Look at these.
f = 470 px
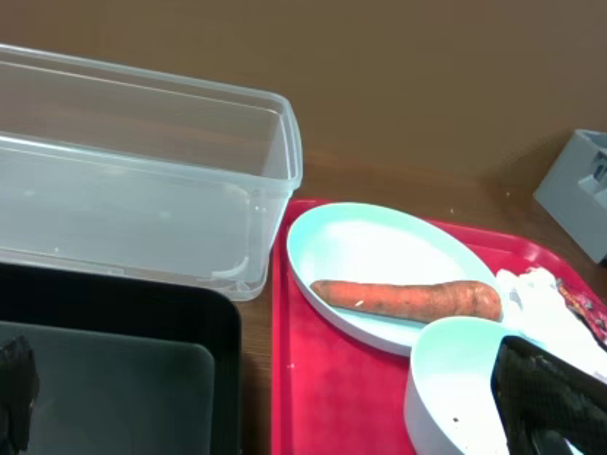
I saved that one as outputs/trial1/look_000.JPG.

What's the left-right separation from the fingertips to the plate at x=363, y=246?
8.8 centimeters right

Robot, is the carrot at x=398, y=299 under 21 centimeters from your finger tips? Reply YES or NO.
NO

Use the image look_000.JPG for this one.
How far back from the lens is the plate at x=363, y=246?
44.0 centimeters

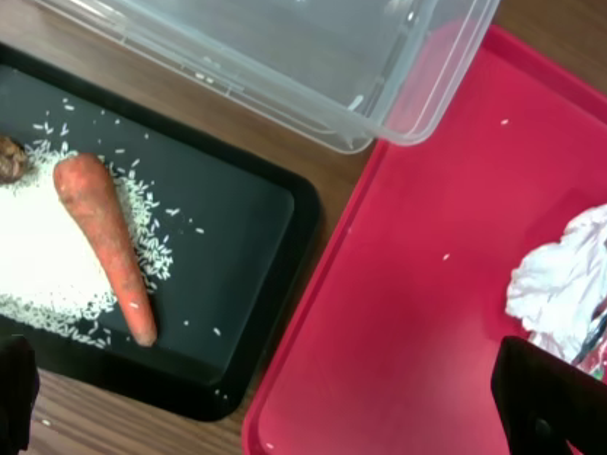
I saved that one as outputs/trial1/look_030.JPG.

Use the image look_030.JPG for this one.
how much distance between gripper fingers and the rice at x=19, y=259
29.8 centimeters

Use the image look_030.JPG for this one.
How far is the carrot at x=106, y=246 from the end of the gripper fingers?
24.8 centimeters

